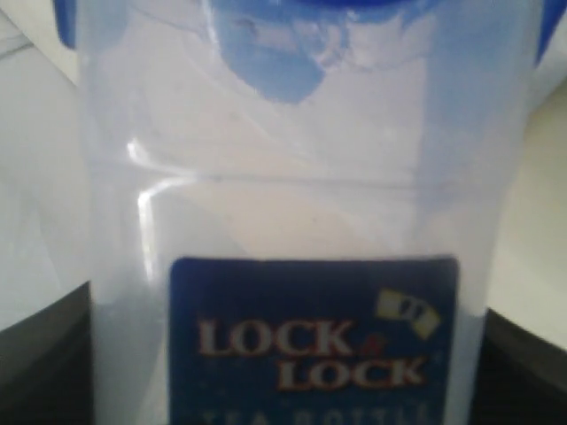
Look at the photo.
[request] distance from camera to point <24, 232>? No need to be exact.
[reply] Somewhere near 44 cm.
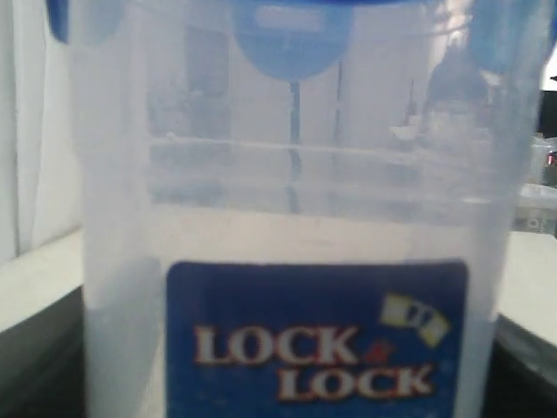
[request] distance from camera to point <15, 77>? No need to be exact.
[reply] Somewhere near 55 cm.
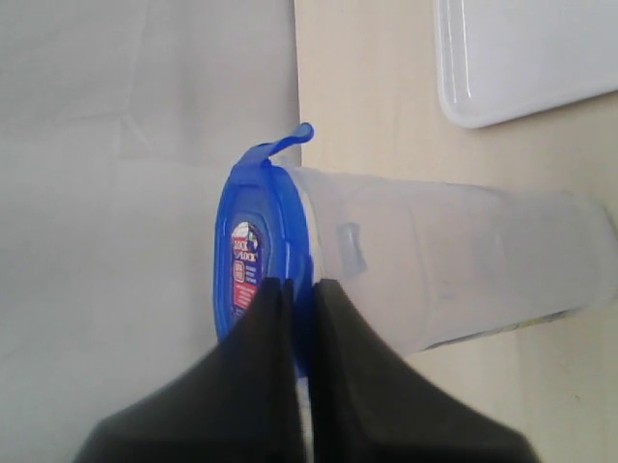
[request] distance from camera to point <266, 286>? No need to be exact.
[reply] Somewhere near 11 cm.
